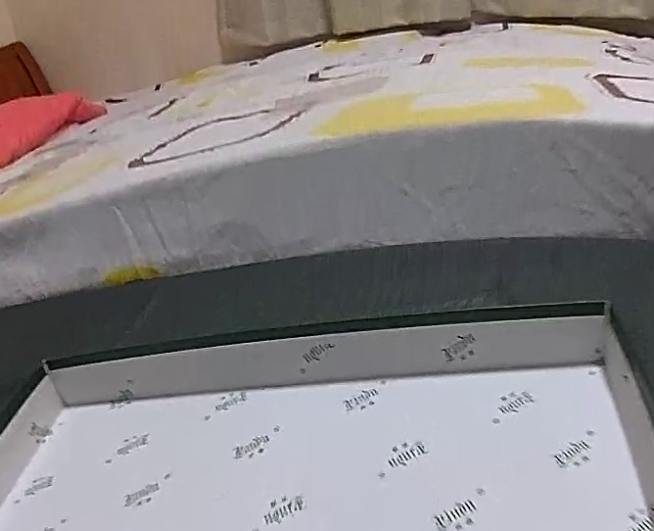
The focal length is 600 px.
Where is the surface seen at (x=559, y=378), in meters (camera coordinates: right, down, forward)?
(0.113, 0.051, 0.274)

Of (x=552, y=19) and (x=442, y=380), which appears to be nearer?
(x=442, y=380)

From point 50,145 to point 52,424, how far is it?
3.781 feet

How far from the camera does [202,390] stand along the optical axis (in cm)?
32.7

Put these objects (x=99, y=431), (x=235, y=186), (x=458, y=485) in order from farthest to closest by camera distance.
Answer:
(x=235, y=186)
(x=99, y=431)
(x=458, y=485)

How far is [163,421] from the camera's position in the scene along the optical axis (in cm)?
31.3

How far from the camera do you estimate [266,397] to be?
1.019 ft

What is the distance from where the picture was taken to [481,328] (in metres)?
0.285

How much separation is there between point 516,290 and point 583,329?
0.386ft

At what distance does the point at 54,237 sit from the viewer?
0.629 m

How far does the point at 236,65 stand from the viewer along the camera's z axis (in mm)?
1911

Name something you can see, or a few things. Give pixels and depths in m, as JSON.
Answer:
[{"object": "white-lined tray", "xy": [340, 357], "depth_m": 0.305}]

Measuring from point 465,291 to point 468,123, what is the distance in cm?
16.1

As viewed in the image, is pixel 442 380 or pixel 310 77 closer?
pixel 442 380

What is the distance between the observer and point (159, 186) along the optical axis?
0.581 metres

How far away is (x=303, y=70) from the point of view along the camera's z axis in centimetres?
127.6

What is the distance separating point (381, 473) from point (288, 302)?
21.5cm

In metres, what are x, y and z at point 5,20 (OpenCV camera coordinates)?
(-1.250, -1.062, 2.022)
